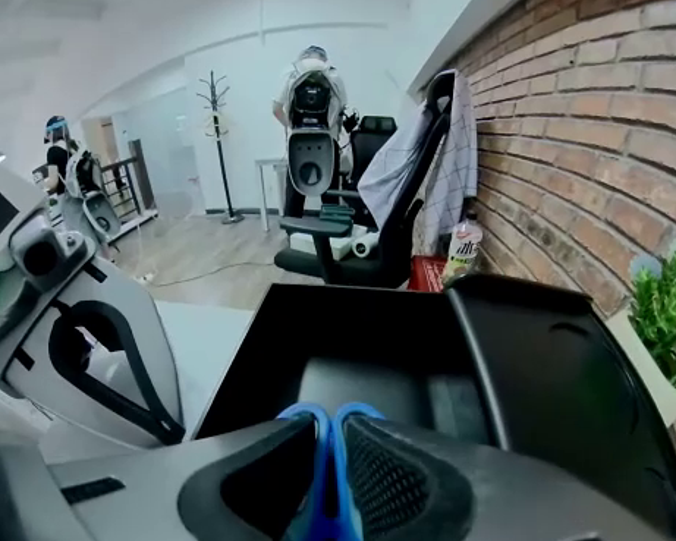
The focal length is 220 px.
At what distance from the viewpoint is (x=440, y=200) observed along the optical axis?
0.738 meters

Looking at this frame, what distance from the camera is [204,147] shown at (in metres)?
2.279

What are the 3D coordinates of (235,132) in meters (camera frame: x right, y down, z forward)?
(-1.096, -1.556, 2.155)

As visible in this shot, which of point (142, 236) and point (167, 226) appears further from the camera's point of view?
point (167, 226)

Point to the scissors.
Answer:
(329, 493)

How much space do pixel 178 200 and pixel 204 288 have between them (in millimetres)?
2054

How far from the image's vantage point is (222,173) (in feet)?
7.408

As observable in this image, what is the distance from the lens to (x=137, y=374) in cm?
8.0

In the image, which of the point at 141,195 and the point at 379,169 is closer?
the point at 379,169

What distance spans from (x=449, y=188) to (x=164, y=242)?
2.620 metres

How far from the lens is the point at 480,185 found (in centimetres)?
71.9

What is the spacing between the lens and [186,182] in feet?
8.169

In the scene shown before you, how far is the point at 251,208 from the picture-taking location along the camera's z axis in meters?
2.533

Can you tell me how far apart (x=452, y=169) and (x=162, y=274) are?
2.069 m

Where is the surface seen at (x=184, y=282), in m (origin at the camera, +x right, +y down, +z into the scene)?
(-1.174, 0.055, 1.469)

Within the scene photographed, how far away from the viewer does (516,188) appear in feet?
1.663

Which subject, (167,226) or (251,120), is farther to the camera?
(167,226)

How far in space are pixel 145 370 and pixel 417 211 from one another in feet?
2.973
